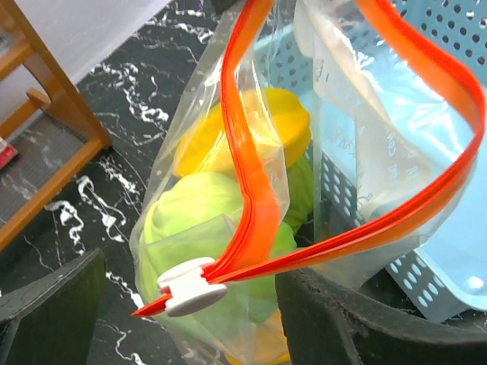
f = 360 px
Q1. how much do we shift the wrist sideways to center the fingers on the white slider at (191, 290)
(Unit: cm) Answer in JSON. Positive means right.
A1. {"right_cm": 0.2}

